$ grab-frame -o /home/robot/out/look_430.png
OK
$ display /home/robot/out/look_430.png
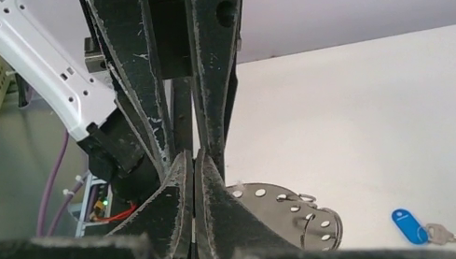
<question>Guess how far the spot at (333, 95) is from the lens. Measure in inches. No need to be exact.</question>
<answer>about 25 inches</answer>
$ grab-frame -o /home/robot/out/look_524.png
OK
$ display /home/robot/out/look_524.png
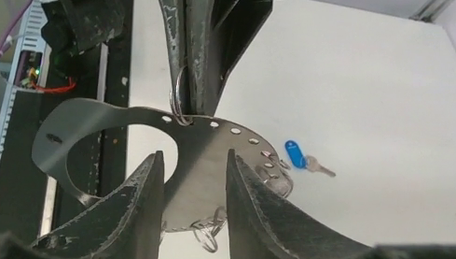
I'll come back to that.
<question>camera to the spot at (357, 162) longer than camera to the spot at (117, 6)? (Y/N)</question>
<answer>Y</answer>
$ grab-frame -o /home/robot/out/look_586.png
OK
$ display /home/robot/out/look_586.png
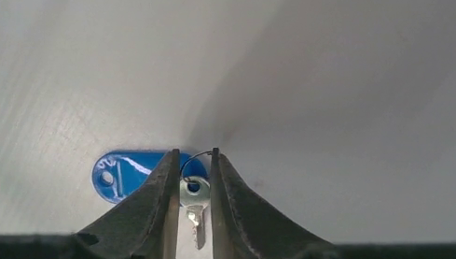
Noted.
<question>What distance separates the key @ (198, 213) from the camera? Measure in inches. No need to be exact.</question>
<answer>about 7 inches</answer>
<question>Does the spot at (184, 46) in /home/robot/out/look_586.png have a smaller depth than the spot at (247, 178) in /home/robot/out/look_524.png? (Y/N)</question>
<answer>N</answer>
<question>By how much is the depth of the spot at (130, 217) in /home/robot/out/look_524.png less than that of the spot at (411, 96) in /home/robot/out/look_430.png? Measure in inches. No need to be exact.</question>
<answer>21 inches</answer>
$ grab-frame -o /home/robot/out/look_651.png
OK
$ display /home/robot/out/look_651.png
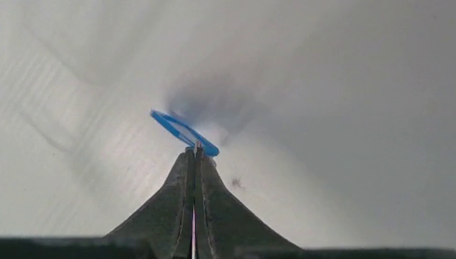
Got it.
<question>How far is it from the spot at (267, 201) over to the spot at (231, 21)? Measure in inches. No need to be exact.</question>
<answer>about 3 inches</answer>
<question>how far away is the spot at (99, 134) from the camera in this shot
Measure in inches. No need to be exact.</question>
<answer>about 8 inches</answer>
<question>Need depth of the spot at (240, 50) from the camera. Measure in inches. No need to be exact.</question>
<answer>about 7 inches</answer>
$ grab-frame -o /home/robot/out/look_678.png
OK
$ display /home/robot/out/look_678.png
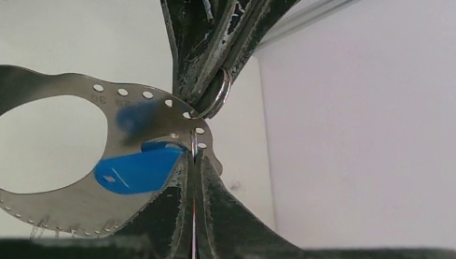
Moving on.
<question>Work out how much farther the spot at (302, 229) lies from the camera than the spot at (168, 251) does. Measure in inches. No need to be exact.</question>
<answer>about 32 inches</answer>
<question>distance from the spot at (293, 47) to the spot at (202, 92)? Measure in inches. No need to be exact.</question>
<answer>about 36 inches</answer>
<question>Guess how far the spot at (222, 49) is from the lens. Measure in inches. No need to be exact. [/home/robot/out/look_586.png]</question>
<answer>about 6 inches</answer>
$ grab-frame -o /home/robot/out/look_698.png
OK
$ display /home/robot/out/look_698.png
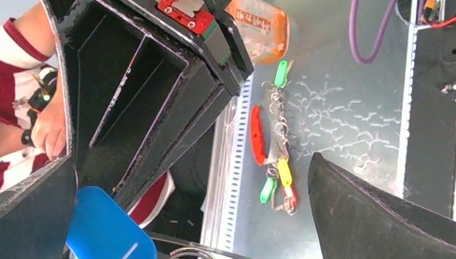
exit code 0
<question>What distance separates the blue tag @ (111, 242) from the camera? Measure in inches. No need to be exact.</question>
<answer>about 5 inches</answer>
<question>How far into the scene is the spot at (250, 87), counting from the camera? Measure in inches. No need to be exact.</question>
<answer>about 31 inches</answer>
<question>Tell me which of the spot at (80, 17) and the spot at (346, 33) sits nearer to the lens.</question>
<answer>the spot at (80, 17)</answer>
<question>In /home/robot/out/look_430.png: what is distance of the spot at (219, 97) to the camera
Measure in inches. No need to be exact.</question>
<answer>about 6 inches</answer>
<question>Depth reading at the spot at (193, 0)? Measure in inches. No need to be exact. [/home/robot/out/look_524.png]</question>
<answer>about 6 inches</answer>
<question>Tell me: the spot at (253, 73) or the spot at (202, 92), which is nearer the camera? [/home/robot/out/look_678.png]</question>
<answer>the spot at (202, 92)</answer>
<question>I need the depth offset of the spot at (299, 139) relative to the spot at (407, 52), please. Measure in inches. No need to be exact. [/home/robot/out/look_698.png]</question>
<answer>about 6 inches</answer>
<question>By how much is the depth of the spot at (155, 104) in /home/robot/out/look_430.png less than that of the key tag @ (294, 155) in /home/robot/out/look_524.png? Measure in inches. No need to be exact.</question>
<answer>18 inches</answer>
